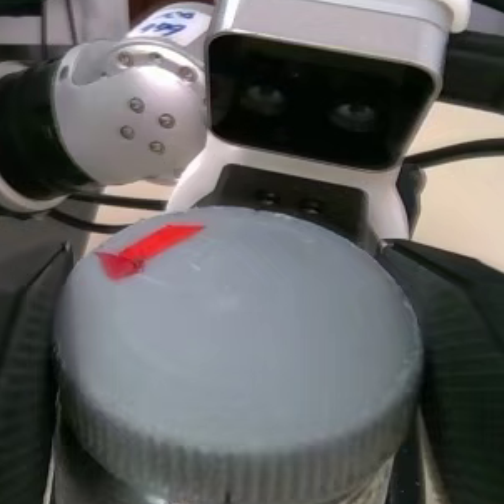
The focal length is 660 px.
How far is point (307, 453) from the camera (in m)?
0.069
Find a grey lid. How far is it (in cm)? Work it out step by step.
Position in the image: (244, 371)
Opposite edges: (59, 355), (421, 355)
Size in pixels = 421 − 59 = 362 px
Physical size ≈ 4.3 cm
Depth = focal length × physical size ÷ size in pixels = 660 × 4.3 ÷ 362 = 7.8 cm
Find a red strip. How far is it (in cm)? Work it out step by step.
Position in the image: (122, 264)
Opposite edges: (104, 268), (200, 230)
Size in pixels = √((200 − 104)² + (268 − 230)²) = 103 px
Physical size ≈ 1.5 cm
Depth = focal length × physical size ÷ size in pixels = 660 × 1.5 ÷ 103 = 9.6 cm
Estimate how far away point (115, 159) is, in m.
0.261
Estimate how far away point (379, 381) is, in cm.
7.5
